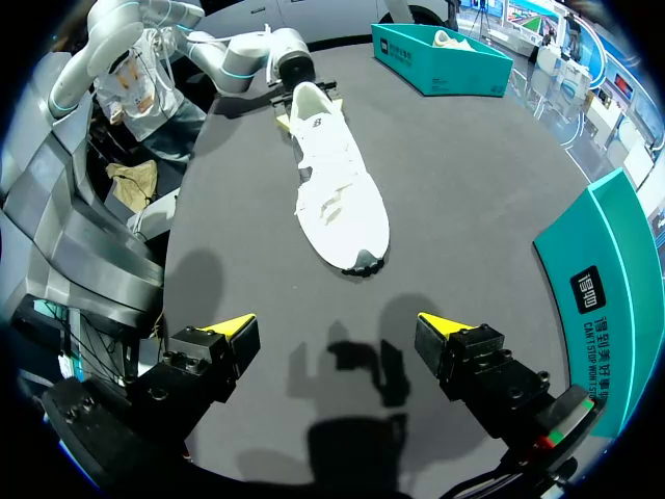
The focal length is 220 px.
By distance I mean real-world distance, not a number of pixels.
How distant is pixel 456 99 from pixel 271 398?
27.45 inches

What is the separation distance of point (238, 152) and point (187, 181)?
143mm

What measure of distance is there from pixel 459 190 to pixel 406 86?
362mm

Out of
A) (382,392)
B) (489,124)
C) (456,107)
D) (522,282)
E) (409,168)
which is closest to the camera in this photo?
(382,392)

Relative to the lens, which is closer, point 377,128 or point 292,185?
point 292,185

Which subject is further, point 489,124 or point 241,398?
point 489,124

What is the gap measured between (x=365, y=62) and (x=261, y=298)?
76.6cm

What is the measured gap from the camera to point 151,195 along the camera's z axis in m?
1.119

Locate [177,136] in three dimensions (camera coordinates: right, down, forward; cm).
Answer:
(-94.6, -60.9, 94.5)

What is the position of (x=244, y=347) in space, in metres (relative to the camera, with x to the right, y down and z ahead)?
(-0.043, 0.051, 0.088)

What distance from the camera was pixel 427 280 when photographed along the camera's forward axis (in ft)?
0.817

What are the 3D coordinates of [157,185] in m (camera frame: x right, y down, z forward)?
(-1.386, -0.417, 1.245)

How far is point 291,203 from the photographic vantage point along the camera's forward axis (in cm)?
33.0

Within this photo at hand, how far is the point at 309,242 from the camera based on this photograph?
296 mm

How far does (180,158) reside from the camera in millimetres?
1020

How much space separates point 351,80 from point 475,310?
2.015ft

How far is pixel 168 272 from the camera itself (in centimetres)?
31.2

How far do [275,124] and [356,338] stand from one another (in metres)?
0.461

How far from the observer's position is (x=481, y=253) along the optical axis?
25.0 cm

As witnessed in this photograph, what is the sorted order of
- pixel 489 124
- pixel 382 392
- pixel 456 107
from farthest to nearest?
pixel 456 107 > pixel 489 124 > pixel 382 392

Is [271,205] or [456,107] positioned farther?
[456,107]

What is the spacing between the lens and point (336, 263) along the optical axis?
0.787 ft

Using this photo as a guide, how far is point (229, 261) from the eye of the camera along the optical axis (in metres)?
0.302
